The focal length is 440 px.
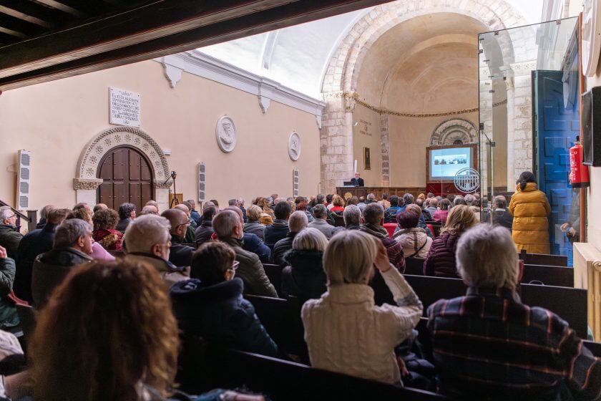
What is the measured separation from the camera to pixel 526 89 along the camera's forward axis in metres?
7.01

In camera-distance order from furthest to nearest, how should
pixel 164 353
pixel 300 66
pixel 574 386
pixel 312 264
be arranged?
pixel 300 66, pixel 312 264, pixel 574 386, pixel 164 353

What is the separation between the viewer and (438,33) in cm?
1623

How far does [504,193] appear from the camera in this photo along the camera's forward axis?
6.69 metres

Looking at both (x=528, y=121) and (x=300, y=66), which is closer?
(x=528, y=121)

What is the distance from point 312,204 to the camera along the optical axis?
8273 millimetres

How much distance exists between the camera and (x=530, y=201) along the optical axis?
537 centimetres

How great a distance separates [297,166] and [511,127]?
722 centimetres

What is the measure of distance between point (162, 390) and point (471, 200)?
24.5 feet

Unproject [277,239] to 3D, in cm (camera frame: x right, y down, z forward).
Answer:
(-25, 43, 484)

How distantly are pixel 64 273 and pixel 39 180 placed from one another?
509 centimetres

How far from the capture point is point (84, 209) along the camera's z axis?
3834 mm

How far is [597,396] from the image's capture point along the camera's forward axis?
1641 mm

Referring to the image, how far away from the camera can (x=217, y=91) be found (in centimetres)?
1051

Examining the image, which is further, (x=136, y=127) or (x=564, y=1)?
(x=136, y=127)

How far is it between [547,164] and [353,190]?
804 centimetres

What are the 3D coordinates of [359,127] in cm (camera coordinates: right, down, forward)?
(213, -262, 1599)

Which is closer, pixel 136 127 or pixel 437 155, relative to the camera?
pixel 136 127

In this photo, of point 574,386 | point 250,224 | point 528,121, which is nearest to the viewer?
point 574,386

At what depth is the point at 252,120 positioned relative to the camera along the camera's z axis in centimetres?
1169

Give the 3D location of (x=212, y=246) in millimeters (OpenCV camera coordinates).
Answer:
(-432, 226, 2172)

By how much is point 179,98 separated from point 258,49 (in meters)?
3.37

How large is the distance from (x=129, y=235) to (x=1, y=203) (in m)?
4.33
